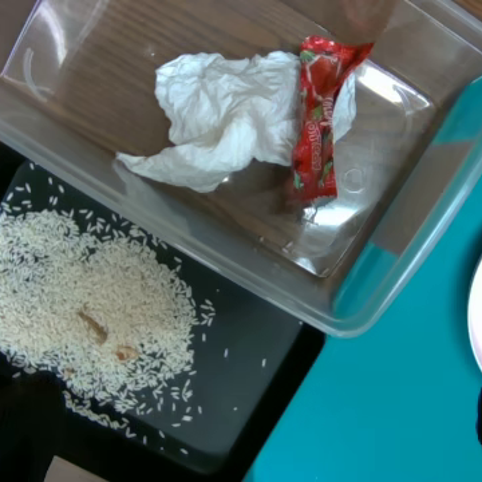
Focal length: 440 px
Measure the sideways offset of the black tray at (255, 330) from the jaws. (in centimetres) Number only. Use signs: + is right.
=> -1.5
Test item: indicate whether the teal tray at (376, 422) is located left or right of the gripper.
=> right
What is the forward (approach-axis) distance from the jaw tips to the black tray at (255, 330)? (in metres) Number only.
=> 0.206
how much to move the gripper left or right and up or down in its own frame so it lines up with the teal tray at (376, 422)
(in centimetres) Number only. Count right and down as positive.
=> 8.4, 21.5
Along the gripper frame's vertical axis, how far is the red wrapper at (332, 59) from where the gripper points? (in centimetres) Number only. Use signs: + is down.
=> -5.4
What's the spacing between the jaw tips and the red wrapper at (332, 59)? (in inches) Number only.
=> 10.3
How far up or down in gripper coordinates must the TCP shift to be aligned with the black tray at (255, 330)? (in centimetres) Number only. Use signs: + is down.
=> 14.0
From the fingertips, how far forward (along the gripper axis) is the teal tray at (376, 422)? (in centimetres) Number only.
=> 18.2
